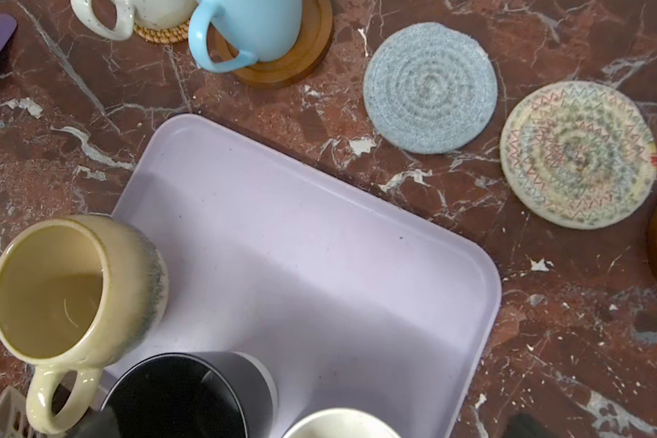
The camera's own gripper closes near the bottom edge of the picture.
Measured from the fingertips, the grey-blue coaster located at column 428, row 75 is 295 mm away.
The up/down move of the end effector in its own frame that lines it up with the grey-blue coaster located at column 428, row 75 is 32 mm up.
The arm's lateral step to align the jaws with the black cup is 80 mm to the left.
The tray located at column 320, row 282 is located 215 mm from the end effector's fingertips.
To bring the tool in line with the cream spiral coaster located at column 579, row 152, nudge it right.
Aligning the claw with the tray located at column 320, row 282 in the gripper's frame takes 17 mm to the right and 102 mm down.
